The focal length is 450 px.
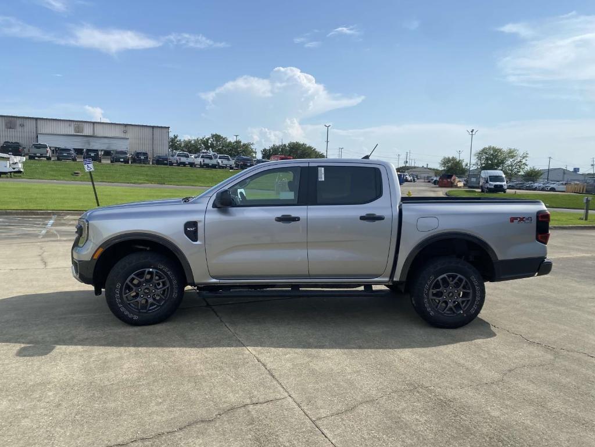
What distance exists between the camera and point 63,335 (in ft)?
15.3

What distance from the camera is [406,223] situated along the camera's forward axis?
504 cm

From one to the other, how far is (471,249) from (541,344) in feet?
4.12

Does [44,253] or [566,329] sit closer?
[566,329]

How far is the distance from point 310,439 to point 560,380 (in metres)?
2.36

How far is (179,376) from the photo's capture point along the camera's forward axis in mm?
3773

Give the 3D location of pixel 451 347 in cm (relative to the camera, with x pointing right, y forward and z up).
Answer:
(158, 457, -127)

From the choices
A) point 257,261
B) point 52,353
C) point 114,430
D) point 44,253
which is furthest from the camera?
point 44,253

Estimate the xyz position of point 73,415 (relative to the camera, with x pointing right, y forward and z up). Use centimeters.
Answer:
(-157, 312, -134)

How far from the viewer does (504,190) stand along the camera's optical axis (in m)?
47.2

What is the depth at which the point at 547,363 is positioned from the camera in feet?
13.8

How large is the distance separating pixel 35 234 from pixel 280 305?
903 cm

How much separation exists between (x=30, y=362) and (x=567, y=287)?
25.2 ft

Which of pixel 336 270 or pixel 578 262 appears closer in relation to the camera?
pixel 336 270

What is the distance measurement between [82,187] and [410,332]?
84.6 ft

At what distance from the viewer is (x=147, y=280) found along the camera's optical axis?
492cm

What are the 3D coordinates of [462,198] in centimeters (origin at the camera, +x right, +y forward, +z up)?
(205, 556, 31)

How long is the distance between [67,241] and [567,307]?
10.6 metres

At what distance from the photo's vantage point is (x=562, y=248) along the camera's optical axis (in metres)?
12.0

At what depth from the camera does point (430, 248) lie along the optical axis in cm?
535

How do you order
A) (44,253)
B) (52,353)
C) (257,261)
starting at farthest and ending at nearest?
(44,253), (257,261), (52,353)

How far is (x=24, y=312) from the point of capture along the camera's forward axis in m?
5.39
